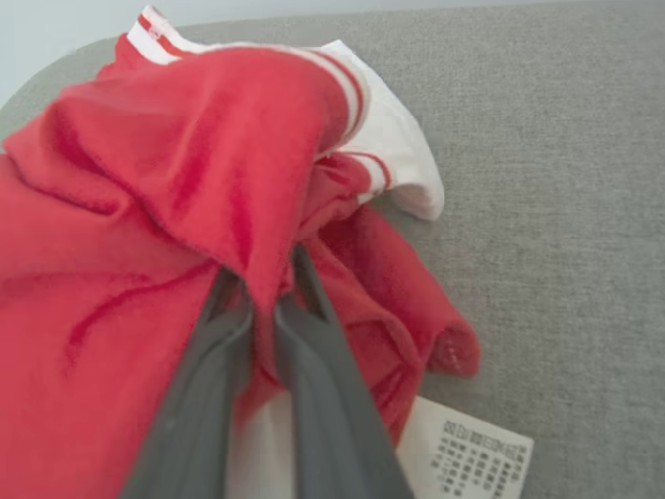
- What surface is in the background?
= A grey fabric surface.
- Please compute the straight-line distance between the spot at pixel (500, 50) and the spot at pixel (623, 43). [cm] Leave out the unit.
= 4.5
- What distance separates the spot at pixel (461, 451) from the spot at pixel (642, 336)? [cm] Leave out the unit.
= 5.8
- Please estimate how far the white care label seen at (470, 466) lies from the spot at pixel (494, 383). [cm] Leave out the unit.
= 2.2
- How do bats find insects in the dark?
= Many bats use echolocation, making calls and listening for the echoes.
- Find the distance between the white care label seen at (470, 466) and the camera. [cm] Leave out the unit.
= 12.1
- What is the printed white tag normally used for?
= It gives information about a fabric item, such as how to care for it.
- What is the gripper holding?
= It is pinching a fold of red fabric.
